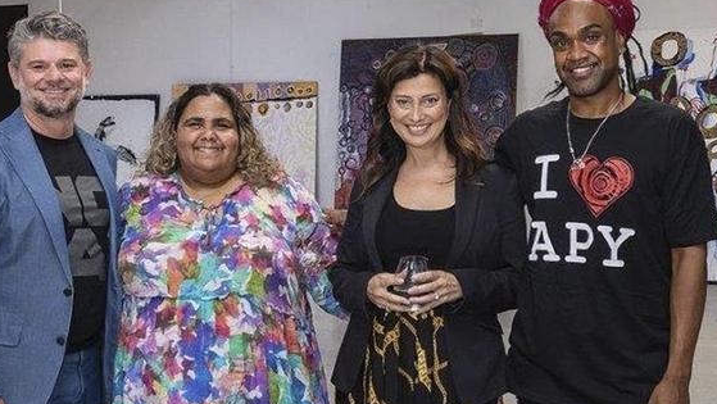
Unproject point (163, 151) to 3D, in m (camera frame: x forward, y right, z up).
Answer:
(2.26, -0.54, 0.14)

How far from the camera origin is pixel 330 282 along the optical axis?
2.30 metres

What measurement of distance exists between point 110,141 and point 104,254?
259 inches

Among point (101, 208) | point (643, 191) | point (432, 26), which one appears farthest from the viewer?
point (432, 26)

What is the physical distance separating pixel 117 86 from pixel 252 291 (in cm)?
691

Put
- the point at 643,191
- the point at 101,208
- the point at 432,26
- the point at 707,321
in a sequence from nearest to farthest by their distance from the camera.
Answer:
the point at 643,191 → the point at 101,208 → the point at 707,321 → the point at 432,26

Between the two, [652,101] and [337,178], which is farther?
[337,178]

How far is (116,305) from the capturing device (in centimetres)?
218

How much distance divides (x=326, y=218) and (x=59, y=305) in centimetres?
76

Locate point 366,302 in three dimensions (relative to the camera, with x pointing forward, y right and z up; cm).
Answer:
(201, 2, -24)

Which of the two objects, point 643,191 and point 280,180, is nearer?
point 643,191

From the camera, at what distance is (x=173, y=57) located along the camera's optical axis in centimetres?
832

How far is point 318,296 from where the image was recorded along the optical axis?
2340 millimetres

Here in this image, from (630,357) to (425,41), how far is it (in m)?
6.07

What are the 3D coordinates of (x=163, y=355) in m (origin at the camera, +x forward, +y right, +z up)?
(2.07, -0.49, -0.39)

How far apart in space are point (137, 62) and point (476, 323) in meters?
7.12

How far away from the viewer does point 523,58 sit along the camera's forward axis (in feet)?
24.3

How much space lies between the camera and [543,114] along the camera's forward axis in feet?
6.58

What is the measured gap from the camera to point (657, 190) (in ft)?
6.01

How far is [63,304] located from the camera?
204cm

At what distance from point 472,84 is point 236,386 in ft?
18.7

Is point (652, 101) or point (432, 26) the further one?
point (432, 26)

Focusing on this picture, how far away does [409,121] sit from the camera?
2.05 m
